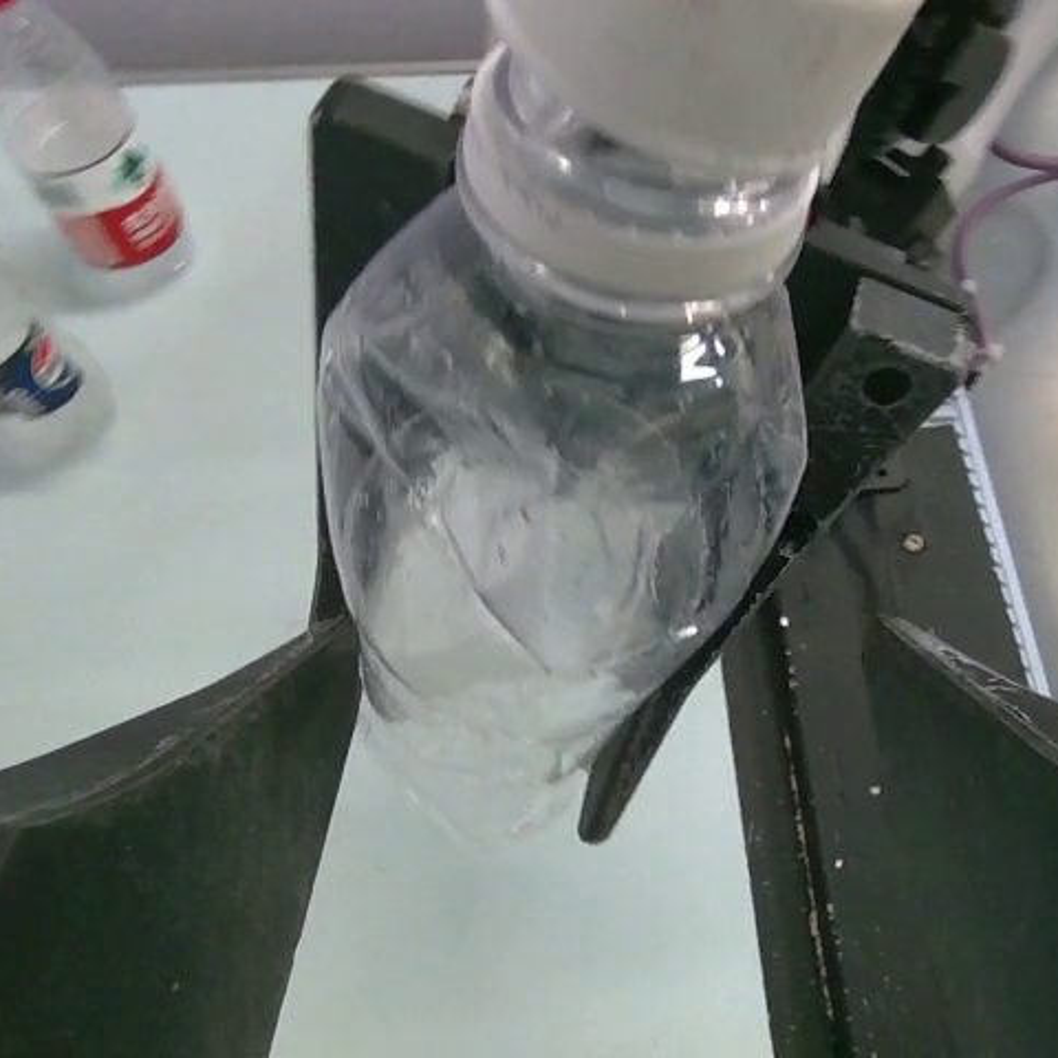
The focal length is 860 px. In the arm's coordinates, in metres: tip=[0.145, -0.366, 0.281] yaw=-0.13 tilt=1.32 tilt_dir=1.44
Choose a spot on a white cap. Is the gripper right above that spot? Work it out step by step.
White cap: at (735, 87)
Spot straight below the gripper: (611, 637)
Error right in the image ≈ 0.006 m
Error up in the image ≈ 0.006 m
Image right, in the arm's axes = (cos(yaw), sin(yaw)) = (cos(-0.13), sin(-0.13)) = (0.992, -0.130)
Image up, in the arm's axes = (-sin(yaw), cos(yaw)) = (0.130, 0.992)
Move = error right · image right + error up · image up = 0.006 · (0.992, -0.130) + 0.006 · (0.130, 0.992) = (0.007, 0.005) m
Goal = tip + move = (0.145, -0.366) + (0.007, 0.005) = (0.152, -0.361) m
Distance to move = √(0.007² + 0.005²) = 0.009 m
Lined up (within 0.02 m)? 0.009 < 0.02, so yes
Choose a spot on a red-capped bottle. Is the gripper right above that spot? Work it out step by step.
Red-capped bottle: at (49, 98)
Spot straight below the gripper: (611, 637)
Error right in the image ≈ -0.263 m
Error up in the image ≈ 0.308 m
Image right, in the arm's axes = (cos(yaw), sin(yaw)) = (cos(-0.13), sin(-0.13)) = (0.992, -0.130)
Image up, in the arm's axes = (-sin(yaw), cos(yaw)) = (0.130, 0.992)
Move = error right · image right + error up · image up = -0.263 · (0.992, -0.130) + 0.308 · (0.130, 0.992) = (-0.221, 0.340) m
Goal = tip + move = (0.145, -0.366) + (-0.221, 0.340) = (-0.076, -0.026) m
Distance to move = √((-0.221)² + 0.340²) = 0.406 m
Lined up (within 0.02 m)? 0.406 ≥ 0.02, so no
